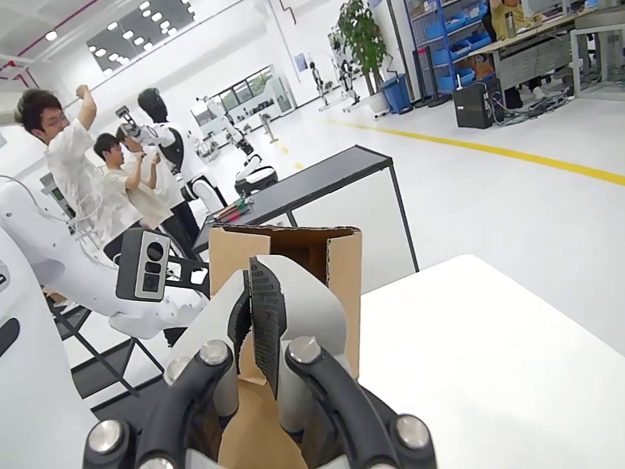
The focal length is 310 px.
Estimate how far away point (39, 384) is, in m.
0.31
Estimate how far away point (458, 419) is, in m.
0.49
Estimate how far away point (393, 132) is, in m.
4.39
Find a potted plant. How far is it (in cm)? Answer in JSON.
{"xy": [361, 32], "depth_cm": 435.6}
